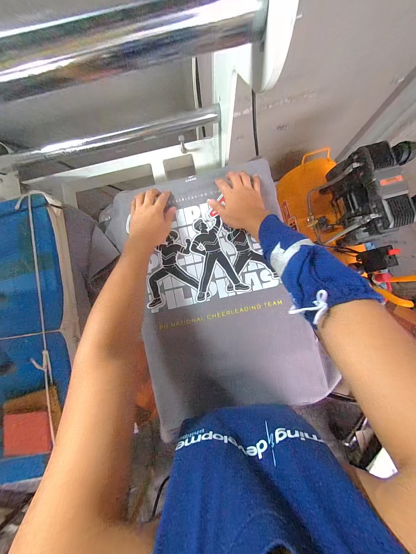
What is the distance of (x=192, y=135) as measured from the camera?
65.1 cm

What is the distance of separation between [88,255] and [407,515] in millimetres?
650

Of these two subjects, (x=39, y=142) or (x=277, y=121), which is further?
(x=277, y=121)

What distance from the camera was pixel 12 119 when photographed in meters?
0.463

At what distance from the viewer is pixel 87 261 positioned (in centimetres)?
50.6

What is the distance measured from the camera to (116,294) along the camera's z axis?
0.313 metres

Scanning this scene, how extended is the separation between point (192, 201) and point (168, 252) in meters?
0.142

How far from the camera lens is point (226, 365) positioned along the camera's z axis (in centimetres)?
42.5

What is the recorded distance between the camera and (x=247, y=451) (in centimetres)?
23.7

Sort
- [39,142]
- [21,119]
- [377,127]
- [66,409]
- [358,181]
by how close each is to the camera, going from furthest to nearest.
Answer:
[377,127]
[358,181]
[39,142]
[21,119]
[66,409]

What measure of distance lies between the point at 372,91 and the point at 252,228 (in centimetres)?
91.1

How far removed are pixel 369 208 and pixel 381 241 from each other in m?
0.767

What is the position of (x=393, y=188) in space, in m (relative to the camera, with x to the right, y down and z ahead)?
(0.543, -0.259, 0.539)

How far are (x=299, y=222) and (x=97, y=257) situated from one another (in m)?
0.850

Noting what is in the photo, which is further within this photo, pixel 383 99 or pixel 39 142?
pixel 383 99

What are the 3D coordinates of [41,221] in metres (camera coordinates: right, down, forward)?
(-0.386, -0.128, 0.426)

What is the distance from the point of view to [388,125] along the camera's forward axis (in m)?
0.804

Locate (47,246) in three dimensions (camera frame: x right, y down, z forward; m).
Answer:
(-0.371, -0.071, 0.424)

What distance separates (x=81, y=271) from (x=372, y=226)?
2.867 feet

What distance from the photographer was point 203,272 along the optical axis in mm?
444

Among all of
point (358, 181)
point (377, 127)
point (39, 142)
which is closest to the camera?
point (39, 142)

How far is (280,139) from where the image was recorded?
0.809m

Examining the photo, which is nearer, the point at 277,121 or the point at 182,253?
the point at 182,253
